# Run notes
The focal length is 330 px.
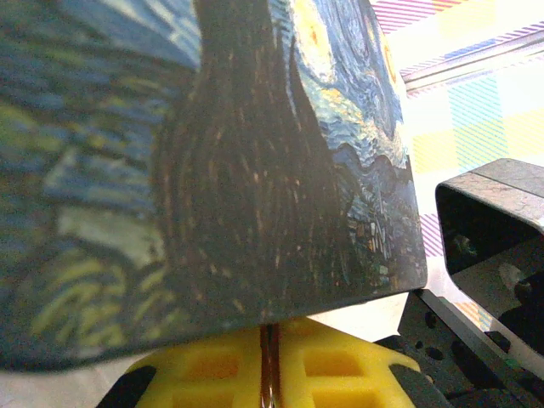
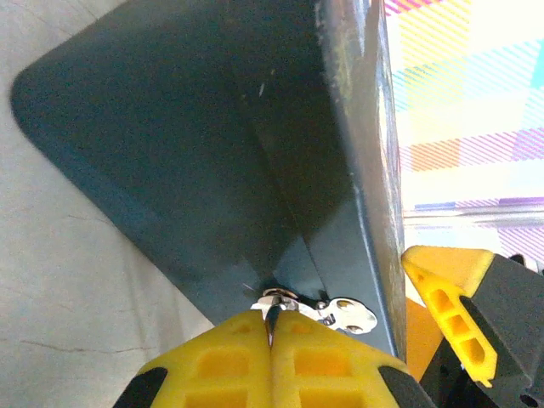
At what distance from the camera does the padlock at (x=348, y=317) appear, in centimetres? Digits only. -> 10.3
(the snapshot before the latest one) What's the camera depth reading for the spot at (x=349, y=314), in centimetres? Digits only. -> 27.9
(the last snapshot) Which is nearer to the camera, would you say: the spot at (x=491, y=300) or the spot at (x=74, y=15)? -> spot at (x=74, y=15)
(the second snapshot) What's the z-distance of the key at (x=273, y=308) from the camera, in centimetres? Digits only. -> 9.2
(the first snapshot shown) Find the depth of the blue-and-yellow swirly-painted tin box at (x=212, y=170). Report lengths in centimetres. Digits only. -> 4.4
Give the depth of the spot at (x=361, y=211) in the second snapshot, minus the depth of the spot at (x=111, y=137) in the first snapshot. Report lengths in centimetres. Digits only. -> 3.5
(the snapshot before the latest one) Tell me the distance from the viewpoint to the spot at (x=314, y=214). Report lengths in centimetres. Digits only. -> 6.2
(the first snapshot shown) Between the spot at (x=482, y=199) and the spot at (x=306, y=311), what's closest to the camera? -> spot at (x=306, y=311)
